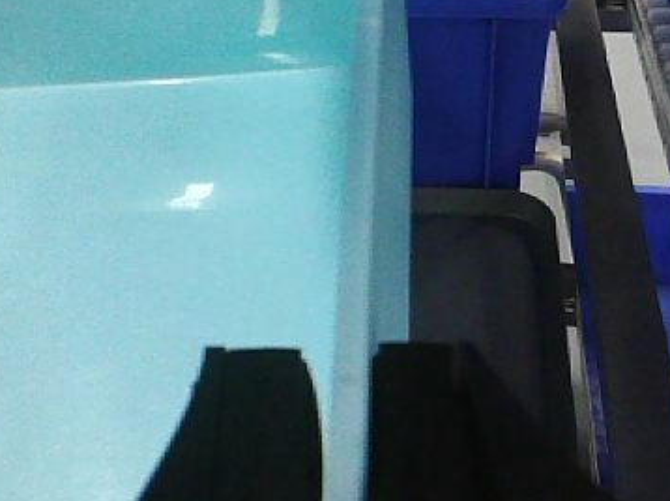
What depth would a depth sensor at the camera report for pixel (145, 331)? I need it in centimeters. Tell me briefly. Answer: That's 22.4cm.
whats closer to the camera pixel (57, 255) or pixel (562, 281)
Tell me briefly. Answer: The closer one is pixel (57, 255).
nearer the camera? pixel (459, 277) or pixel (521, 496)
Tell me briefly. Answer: pixel (521, 496)
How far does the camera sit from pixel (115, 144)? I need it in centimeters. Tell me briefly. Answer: Somewhere near 23.8cm.
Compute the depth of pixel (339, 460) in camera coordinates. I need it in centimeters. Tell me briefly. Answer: Around 9.5cm.
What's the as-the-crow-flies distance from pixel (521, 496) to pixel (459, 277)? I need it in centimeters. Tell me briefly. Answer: I'd say 47.3cm.
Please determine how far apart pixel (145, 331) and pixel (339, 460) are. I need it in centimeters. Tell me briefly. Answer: Approximately 13.7cm.
